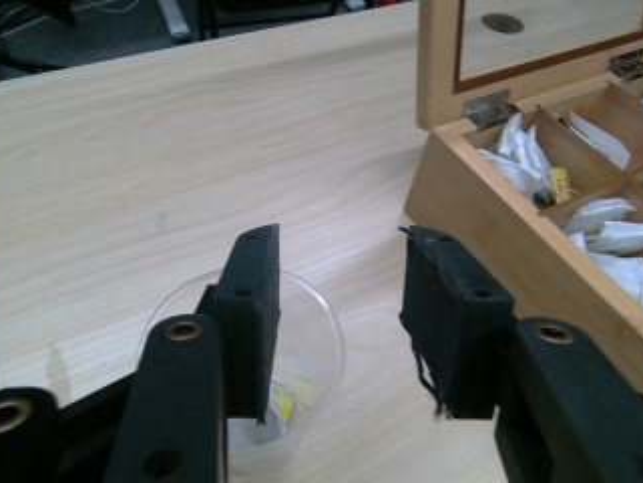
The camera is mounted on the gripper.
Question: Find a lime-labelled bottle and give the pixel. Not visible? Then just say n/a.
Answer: n/a

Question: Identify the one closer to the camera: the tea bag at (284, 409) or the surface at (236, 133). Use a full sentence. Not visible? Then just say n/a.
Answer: For the tea bag at (284, 409) versus the surface at (236, 133), closer to the camera is the tea bag at (284, 409).

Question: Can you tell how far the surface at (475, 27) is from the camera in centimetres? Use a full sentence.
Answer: The distance from the camera to the surface at (475, 27) is 26.1cm.

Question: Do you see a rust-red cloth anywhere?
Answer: no

